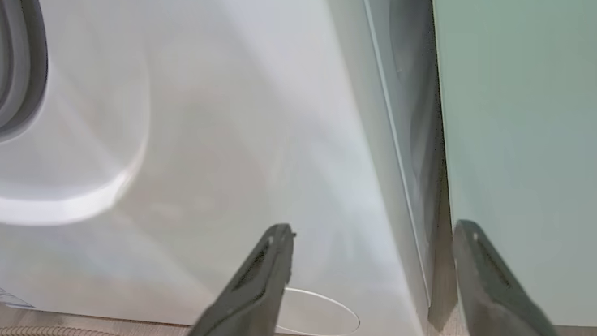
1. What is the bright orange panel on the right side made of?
The panel on the right is pale green, not bright orange, and its material isn't clear from the photo.
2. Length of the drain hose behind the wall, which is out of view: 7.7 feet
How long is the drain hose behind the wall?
The drain hose behind the wall is 7.7 feet long.
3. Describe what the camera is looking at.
The view is tilted and shows the front of a glossy white appliance, with part of a grey ringed shape at the upper left. A pale green panel stands to the right, with a narrow gap between the two. Two dark gripper fingers reach in from the bottom edge.
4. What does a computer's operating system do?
It manages the computer's hardware and lets other programs run on it.
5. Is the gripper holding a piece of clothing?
No, it's empty.
6. Estimate depth: pixel 128,55. Report lengths in metres. Digits only.
0.216
7. Is the point at 317,311 further back in the scene than the white washing machine at 216,122? True or false?
true
